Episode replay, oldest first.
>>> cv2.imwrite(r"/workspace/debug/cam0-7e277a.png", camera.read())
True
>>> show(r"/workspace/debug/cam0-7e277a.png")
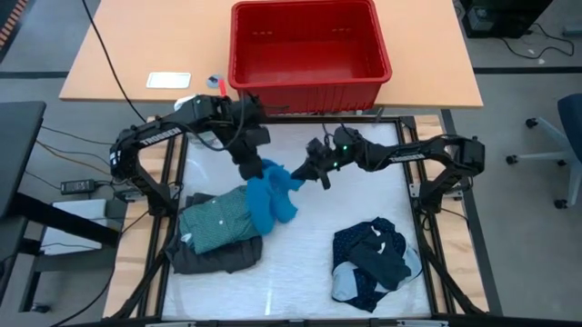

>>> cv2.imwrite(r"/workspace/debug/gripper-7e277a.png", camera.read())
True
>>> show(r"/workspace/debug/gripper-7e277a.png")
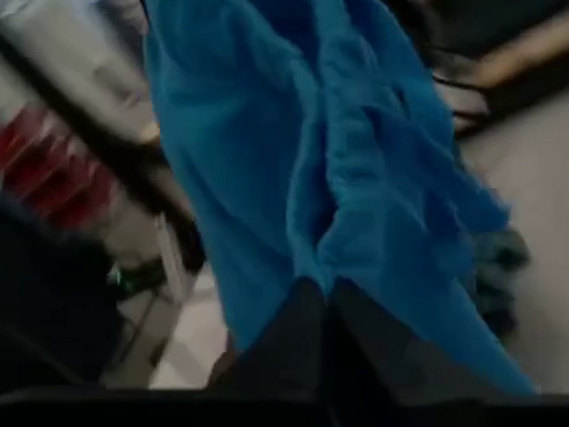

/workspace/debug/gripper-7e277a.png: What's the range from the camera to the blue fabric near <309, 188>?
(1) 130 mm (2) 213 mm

1

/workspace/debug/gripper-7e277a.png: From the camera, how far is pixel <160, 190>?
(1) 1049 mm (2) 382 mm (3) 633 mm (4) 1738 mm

3

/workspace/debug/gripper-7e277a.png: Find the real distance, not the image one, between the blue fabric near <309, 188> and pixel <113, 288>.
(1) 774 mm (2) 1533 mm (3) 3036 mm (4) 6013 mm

1

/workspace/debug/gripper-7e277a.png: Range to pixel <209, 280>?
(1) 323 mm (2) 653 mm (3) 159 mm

2

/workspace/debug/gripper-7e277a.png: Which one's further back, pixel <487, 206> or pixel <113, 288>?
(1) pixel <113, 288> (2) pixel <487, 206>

1

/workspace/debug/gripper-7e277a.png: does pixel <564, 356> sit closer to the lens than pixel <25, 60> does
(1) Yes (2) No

1

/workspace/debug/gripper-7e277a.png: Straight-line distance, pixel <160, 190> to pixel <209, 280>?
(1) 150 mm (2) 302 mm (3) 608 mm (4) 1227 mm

1

